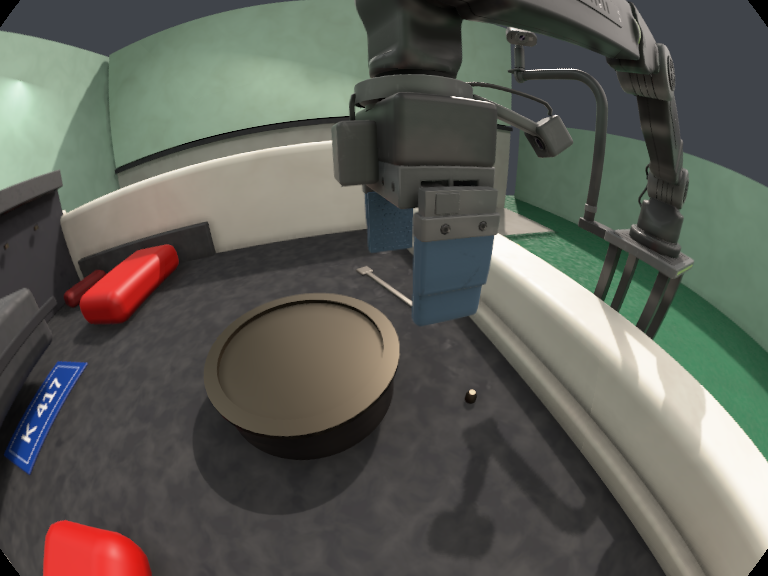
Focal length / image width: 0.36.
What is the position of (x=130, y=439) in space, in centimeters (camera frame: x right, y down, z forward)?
(-51.9, 31.0, 34.2)

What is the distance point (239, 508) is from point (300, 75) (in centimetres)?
362.4

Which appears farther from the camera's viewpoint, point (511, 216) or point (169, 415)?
point (511, 216)

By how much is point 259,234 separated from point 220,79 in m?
2.722

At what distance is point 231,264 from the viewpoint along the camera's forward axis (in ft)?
3.384

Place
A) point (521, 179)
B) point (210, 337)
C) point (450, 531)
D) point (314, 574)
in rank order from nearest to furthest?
point (314, 574) < point (450, 531) < point (210, 337) < point (521, 179)

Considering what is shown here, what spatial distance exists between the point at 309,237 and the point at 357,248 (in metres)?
0.285

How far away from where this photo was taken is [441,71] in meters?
0.115

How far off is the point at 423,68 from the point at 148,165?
397.5cm

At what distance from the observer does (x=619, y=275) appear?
2158 mm

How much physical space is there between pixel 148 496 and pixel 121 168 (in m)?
3.965

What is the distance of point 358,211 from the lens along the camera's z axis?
1.276m

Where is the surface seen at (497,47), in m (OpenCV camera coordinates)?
(1.645, -3.485, 2.751)

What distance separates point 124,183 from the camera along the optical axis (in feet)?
7.627

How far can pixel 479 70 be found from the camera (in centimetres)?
291.2

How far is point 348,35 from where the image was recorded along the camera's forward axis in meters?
2.345

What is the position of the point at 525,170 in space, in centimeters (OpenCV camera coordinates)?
(264.3, -219.5, 444.9)

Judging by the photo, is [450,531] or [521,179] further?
[521,179]

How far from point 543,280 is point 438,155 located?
0.533m

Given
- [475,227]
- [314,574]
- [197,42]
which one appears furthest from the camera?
[197,42]

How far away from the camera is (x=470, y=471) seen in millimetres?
355

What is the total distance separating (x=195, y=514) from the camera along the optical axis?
261 millimetres

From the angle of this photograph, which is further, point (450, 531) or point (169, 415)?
point (169, 415)
